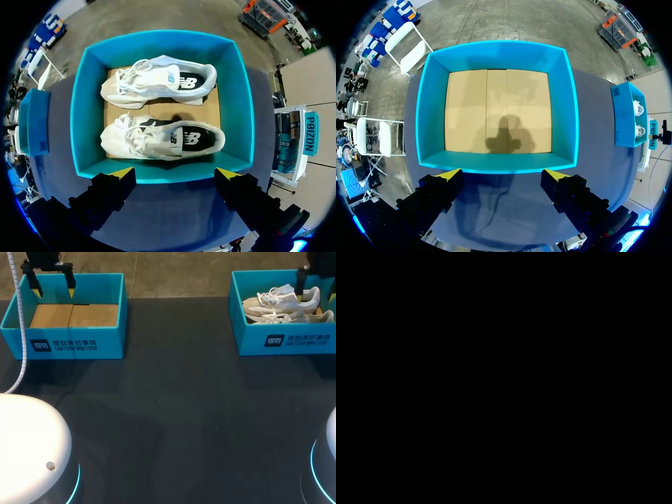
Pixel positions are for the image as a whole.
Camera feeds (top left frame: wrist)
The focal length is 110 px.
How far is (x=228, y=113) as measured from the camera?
0.268m

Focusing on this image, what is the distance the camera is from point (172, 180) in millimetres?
167

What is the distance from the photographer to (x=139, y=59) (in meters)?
0.259

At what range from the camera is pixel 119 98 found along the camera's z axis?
0.757 ft

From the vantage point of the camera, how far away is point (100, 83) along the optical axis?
0.247 meters

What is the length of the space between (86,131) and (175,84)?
0.233 meters

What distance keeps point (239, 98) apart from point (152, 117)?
0.719 ft

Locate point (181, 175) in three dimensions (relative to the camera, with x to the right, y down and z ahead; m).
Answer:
(0.010, 0.080, 0.178)

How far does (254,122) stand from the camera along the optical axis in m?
0.335

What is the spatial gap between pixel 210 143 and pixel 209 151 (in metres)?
0.037

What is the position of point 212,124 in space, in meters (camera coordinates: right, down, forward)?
(0.109, -0.015, 0.313)

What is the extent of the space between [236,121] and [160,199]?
0.321 meters

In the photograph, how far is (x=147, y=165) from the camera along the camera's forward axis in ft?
0.768

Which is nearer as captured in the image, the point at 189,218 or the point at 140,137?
the point at 140,137

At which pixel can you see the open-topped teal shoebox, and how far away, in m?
(84, 106), 0.189 m

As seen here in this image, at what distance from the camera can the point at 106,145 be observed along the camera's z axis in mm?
226

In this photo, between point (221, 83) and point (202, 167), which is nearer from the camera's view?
point (202, 167)

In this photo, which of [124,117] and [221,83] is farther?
[221,83]
